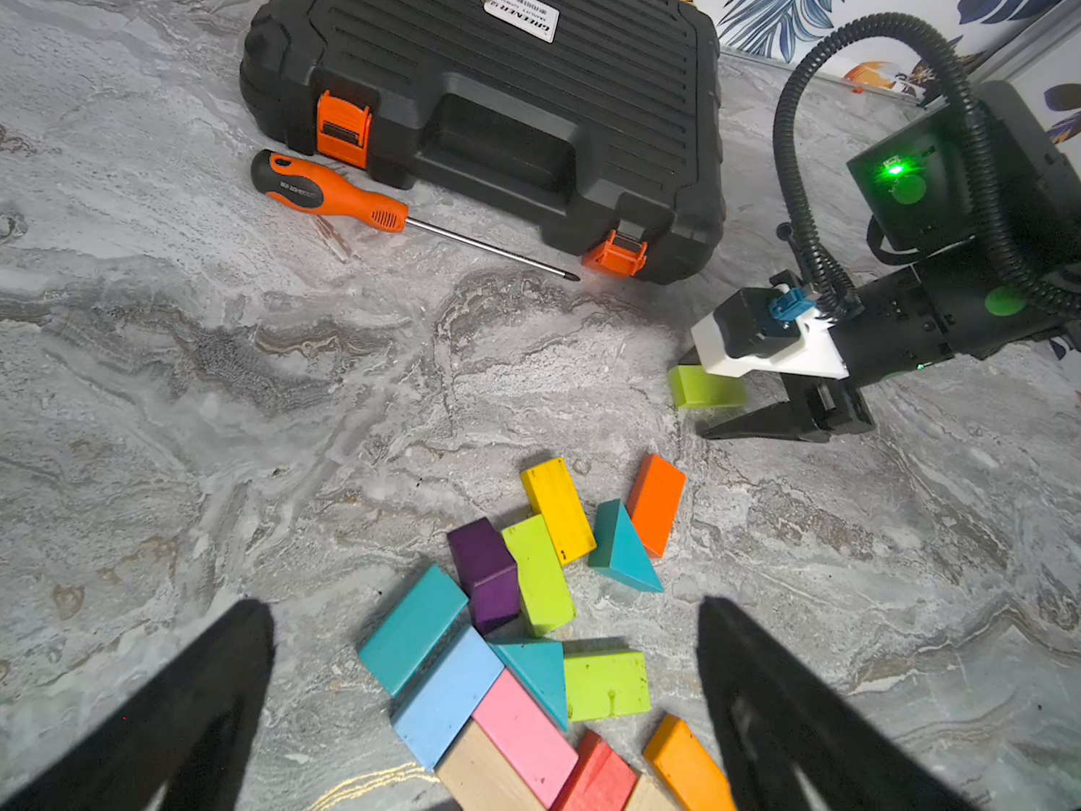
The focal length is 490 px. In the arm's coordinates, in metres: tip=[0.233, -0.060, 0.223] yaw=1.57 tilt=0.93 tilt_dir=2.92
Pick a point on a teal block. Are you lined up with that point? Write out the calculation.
Teal block: pixel (422, 616)
Going straight down, the gripper lands at: (380, 604)
Offset right in the picture ≈ 0.023 m
Offset up in the picture ≈ -0.005 m
Picture right, in the arm's axes = (cos(yaw), sin(yaw)) = (cos(1.57), sin(1.57)) = (0.001, 1.000)
Picture up, in the arm's axes = (-sin(yaw), cos(yaw)) = (-1.000, 0.001)
Move = offset right · picture right + offset up · picture up = 0.023 · (0.001, 1.000) + (-0.005) · (-1.000, 0.001) = (0.005, 0.023) m
Target = tip + move = (0.233, -0.060) + (0.005, 0.023) = (0.238, -0.037) m
Length of the move = √(0.005² + 0.023²) = 0.024 m
Lined up (within 0.02 m)? 0.024 ≥ 0.02, so no
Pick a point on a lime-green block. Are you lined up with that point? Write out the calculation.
Lime-green block: pixel (698, 389)
Going straight down, the gripper lands at: (380, 604)
Offset right in the picture ≈ 0.234 m
Offset up in the picture ≈ 0.143 m
Picture right, in the arm's axes = (cos(yaw), sin(yaw)) = (cos(1.57), sin(1.57)) = (0.001, 1.000)
Picture up, in the arm's axes = (-sin(yaw), cos(yaw)) = (-1.000, 0.001)
Move = offset right · picture right + offset up · picture up = 0.234 · (0.001, 1.000) + 0.143 · (-1.000, 0.001) = (-0.143, 0.234) m
Target = tip + move = (0.233, -0.060) + (-0.143, 0.234) = (0.090, 0.174) m
Length of the move = √((-0.143)² + 0.234²) = 0.274 m
Lined up (within 0.02 m)? 0.274 ≥ 0.02, so no
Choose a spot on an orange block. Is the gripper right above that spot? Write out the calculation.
Orange block: pixel (659, 486)
Going straight down, the gripper lands at: (380, 604)
Offset right in the picture ≈ 0.188 m
Offset up in the picture ≈ 0.070 m
Picture right, in the arm's axes = (cos(yaw), sin(yaw)) = (cos(1.57), sin(1.57)) = (0.001, 1.000)
Picture up, in the arm's axes = (-sin(yaw), cos(yaw)) = (-1.000, 0.001)
Move = offset right · picture right + offset up · picture up = 0.188 · (0.001, 1.000) + 0.070 · (-1.000, 0.001) = (-0.070, 0.188) m
Target = tip + move = (0.233, -0.060) + (-0.070, 0.188) = (0.163, 0.128) m
Length of the move = √((-0.070)² + 0.188²) = 0.201 m
Lined up (within 0.02 m)? 0.201 ≥ 0.02, so no
